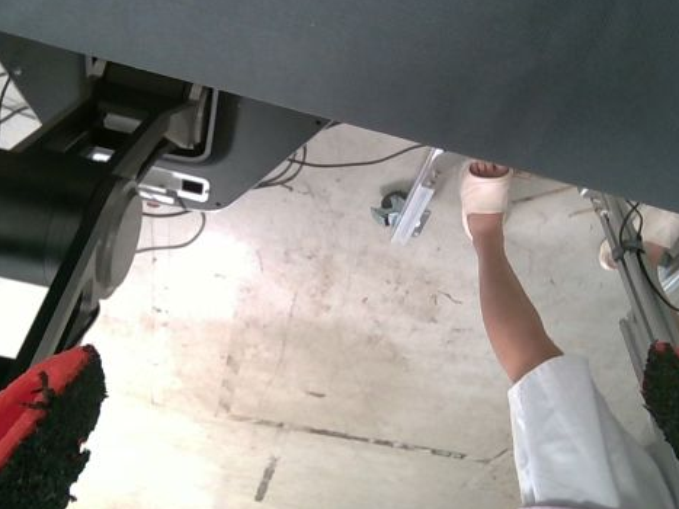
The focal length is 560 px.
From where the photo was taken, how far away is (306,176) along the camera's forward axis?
129.7 cm

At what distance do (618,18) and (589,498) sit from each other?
791 millimetres

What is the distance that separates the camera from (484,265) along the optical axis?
114.4 centimetres

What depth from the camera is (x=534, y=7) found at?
0.646 feet

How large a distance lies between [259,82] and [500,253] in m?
1.019

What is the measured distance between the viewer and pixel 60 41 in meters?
0.218

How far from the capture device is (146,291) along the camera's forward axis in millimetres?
1645

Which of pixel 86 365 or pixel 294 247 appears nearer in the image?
pixel 86 365

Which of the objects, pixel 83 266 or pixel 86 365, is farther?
pixel 83 266

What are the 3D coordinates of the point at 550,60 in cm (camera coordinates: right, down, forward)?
(8.0, -7.3, 21.1)

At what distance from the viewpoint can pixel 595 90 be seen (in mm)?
218

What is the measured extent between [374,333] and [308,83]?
1.533 metres

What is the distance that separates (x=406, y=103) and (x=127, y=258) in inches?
16.31

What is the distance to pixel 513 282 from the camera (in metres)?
1.086

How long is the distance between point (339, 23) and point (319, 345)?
1627 millimetres

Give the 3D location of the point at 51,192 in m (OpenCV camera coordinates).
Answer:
(-0.257, -0.055, 0.491)

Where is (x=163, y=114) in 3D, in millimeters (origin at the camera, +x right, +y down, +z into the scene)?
(-241, -192, 754)

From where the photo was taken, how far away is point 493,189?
1239mm

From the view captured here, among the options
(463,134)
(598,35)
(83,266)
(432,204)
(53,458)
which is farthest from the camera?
(432,204)

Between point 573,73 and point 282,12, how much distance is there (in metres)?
0.113

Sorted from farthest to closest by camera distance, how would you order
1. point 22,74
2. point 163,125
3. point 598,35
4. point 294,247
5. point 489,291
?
point 294,247, point 489,291, point 22,74, point 163,125, point 598,35

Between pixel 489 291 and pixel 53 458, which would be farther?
pixel 489 291

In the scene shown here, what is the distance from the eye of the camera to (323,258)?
4.895ft
